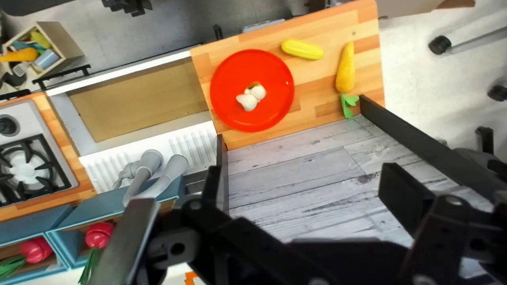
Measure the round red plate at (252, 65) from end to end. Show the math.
True span ≈ 17.5 cm
Opposite edges: (210, 90), (294, 90)
Apparent span = 294 − 210 = 84 px
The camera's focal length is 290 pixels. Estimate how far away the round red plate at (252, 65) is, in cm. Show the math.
Depth = focal length × true span ÷ apparent span = 290 × 17.5 ÷ 84 = 60.4 cm
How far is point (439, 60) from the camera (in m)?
1.232
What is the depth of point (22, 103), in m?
0.599
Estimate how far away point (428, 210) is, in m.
0.119
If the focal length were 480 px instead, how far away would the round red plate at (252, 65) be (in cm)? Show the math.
Depth = focal length × true span ÷ apparent span = 480 × 17.5 ÷ 84 = 100.0 cm
